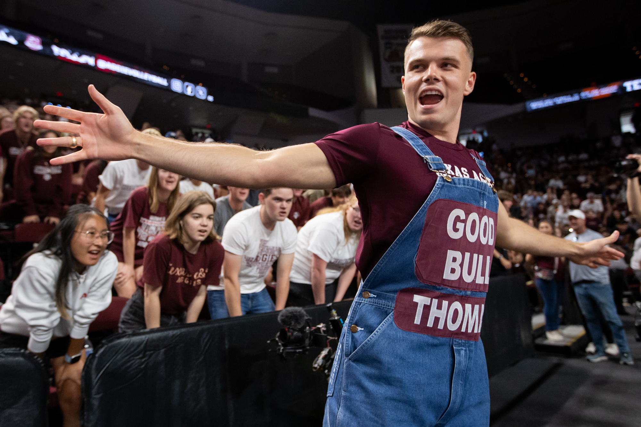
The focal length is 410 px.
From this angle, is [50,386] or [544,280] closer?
[50,386]

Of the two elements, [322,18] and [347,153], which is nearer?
[347,153]

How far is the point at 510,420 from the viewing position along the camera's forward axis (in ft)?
12.3

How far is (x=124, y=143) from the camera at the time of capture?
3.33ft

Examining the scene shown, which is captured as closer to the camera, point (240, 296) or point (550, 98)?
point (240, 296)

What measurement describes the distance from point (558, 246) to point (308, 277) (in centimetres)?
264

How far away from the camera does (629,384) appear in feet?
15.3

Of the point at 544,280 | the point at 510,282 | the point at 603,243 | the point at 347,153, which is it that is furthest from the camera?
the point at 544,280

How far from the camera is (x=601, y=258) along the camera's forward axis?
188 centimetres

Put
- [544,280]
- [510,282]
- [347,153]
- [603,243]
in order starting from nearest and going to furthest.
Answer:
[347,153], [603,243], [510,282], [544,280]

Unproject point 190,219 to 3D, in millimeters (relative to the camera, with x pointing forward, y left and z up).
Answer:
(3074, 976, -48)

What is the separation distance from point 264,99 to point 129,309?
1656cm

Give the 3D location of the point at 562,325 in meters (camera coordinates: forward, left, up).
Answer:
(7.45, -4.39, -2.03)

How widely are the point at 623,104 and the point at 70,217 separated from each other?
81.8ft

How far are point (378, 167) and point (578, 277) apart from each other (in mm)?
5899

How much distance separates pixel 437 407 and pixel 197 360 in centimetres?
160

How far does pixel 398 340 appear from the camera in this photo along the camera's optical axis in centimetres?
115

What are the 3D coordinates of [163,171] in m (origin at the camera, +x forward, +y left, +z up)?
(3.84, 1.46, 0.40)

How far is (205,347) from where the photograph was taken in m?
2.39

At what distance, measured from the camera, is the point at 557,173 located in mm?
17297

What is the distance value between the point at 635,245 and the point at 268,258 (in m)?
4.82

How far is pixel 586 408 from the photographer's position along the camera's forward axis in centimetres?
401

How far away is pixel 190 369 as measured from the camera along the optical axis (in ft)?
7.58
